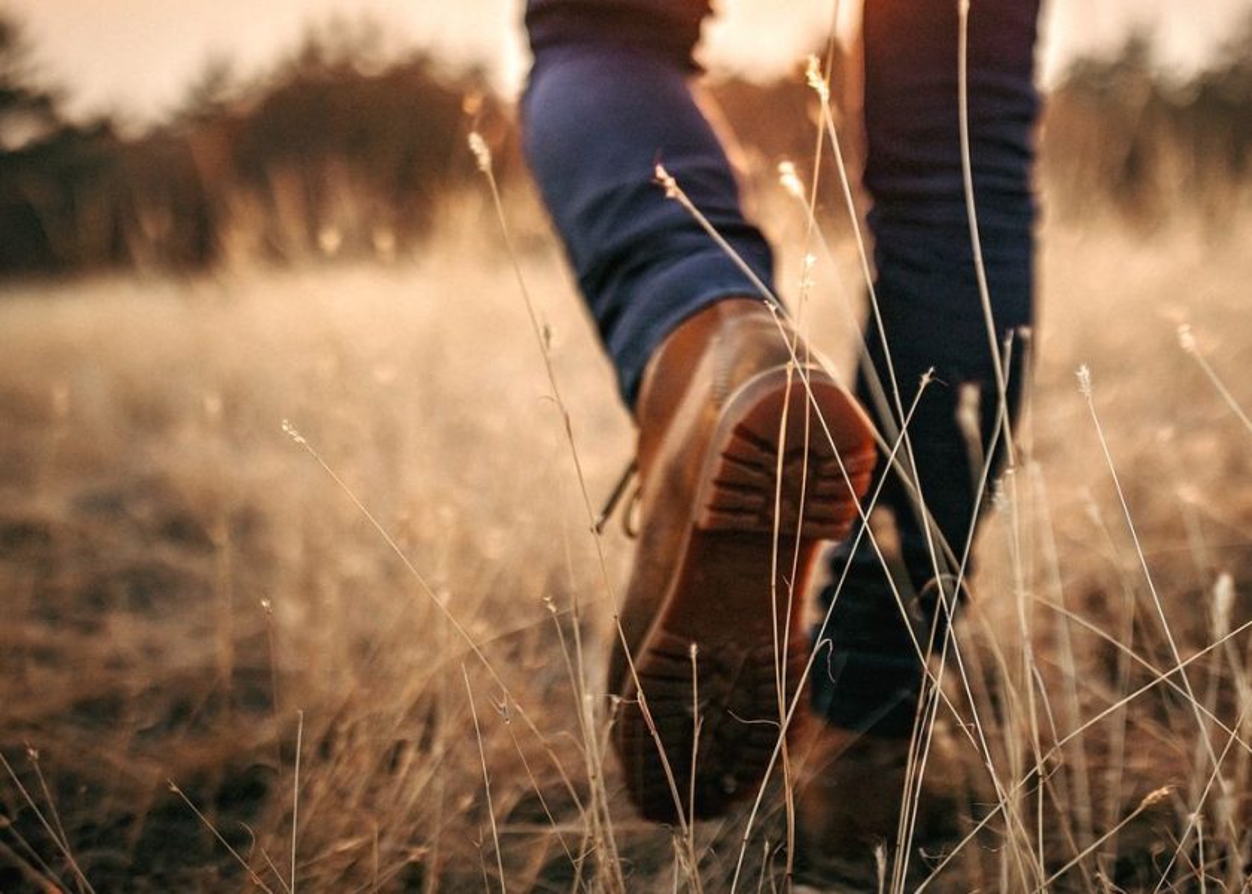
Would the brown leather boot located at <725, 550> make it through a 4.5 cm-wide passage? No
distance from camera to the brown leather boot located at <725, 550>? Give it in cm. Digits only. 96.6
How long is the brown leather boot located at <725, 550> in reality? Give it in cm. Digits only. 29.0
